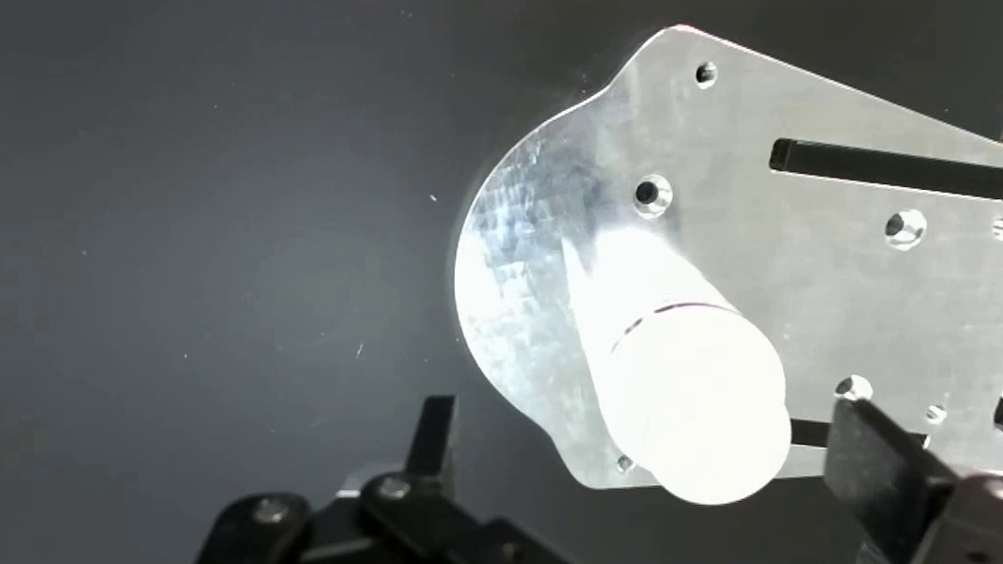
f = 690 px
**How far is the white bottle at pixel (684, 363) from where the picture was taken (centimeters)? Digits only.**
19.5

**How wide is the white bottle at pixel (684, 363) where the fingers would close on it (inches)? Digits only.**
2.1

